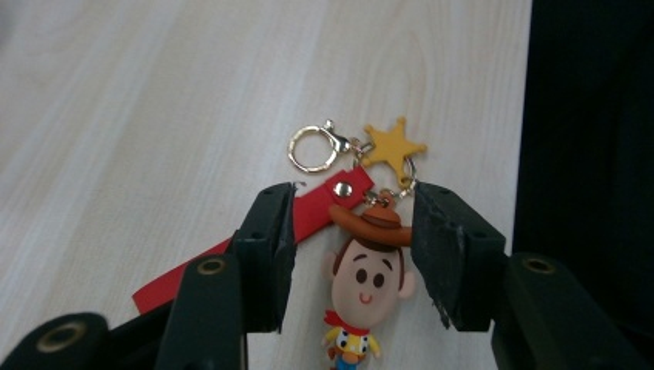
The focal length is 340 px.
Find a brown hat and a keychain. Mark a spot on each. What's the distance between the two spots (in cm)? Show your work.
Brown hat: pixel (375, 227), depth ≈ 12.0 cm
Keychain: pixel (366, 273), depth ≈ 12.1 cm
Difference across the image ≈ 1.7 cm
Depth difference = 12.1 − 12.0 = 0.1 cm
Straight-line distance = √(difference across the image² + depth difference²) = √(1.7² + 0.1²) = 1.7 cm
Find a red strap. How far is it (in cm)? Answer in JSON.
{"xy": [158, 293], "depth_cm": 13.1}
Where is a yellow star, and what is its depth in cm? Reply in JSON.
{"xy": [394, 148], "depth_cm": 15.5}
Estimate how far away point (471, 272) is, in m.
0.071
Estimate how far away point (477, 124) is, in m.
0.163
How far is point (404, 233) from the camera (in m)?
0.119
